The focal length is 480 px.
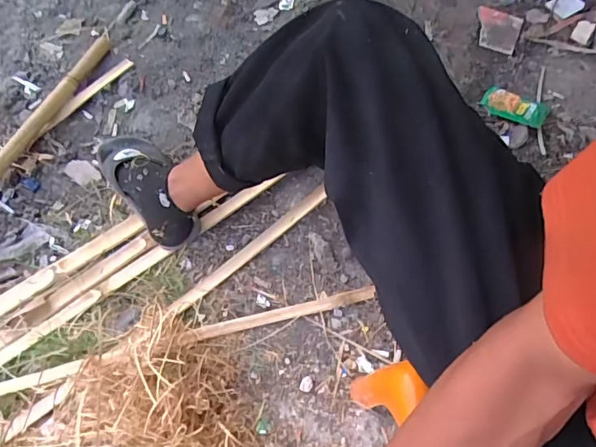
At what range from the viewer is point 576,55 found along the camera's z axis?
3.302 ft

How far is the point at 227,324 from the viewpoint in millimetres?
727

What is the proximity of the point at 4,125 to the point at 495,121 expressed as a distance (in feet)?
3.19

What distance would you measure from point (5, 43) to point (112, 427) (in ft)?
3.15

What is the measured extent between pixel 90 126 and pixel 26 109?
14.7cm

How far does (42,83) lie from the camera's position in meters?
1.05

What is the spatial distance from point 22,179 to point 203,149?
0.49 metres

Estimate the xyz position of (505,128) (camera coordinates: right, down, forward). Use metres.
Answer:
(0.395, -0.180, 0.909)

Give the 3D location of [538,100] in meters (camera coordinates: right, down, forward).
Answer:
(0.480, -0.245, 0.954)

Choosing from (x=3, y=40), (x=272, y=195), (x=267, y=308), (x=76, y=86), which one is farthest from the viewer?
(x=3, y=40)

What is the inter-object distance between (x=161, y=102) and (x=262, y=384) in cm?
59.7

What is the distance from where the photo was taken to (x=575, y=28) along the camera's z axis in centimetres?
104.8

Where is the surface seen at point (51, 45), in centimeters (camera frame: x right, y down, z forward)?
(-56.4, -40.8, 111.3)

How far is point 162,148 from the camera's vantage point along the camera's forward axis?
2.978 feet

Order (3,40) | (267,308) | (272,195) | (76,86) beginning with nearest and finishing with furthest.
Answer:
(267,308), (272,195), (76,86), (3,40)

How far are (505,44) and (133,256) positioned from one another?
861 millimetres

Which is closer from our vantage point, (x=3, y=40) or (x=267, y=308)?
(x=267, y=308)

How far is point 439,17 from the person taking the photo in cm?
106.1

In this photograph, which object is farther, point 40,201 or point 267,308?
point 40,201

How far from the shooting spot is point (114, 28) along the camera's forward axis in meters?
1.13

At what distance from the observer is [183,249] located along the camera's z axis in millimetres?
794

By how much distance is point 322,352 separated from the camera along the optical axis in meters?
0.72

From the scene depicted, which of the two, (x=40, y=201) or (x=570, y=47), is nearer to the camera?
(x=40, y=201)
